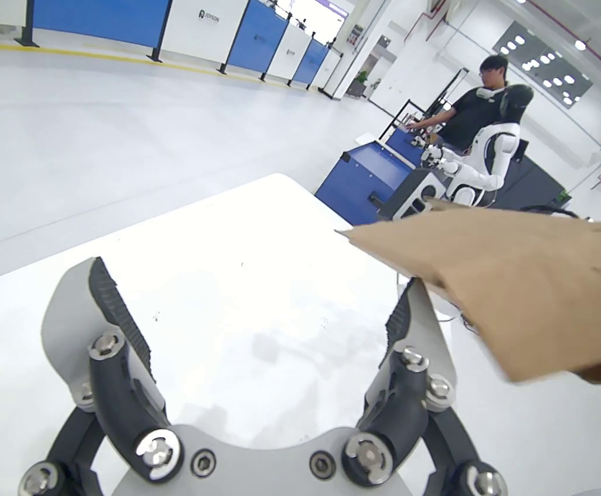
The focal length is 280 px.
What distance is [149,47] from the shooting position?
2960 millimetres

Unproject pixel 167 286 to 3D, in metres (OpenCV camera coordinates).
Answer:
(-0.172, 0.050, 0.345)

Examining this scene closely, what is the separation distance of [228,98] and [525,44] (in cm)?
609.3

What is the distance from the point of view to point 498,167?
219.8 centimetres

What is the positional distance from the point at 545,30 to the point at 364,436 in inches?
324.81

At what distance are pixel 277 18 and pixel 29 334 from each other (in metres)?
5.354

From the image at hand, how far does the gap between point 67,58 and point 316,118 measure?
3662 millimetres

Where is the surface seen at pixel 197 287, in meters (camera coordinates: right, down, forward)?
(-0.141, 0.055, 0.372)

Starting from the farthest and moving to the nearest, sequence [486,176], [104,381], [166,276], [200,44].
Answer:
[200,44] → [486,176] → [166,276] → [104,381]

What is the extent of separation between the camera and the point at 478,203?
2543mm

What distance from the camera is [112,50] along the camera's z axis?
268.0 centimetres

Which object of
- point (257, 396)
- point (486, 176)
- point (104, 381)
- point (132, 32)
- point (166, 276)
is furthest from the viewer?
point (132, 32)

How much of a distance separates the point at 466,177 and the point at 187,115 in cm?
236.6

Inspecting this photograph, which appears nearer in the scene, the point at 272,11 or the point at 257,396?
the point at 257,396

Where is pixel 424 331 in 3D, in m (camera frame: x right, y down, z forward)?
(0.042, 0.028, 0.100)

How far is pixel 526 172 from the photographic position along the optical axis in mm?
5222

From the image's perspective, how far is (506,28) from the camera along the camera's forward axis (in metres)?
5.831

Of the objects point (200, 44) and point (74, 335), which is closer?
point (74, 335)

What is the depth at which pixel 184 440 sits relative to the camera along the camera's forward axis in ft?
0.193

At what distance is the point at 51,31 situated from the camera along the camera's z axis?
216.8cm

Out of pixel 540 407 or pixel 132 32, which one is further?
pixel 132 32

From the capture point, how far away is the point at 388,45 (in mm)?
6287

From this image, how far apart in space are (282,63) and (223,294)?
18.606 feet
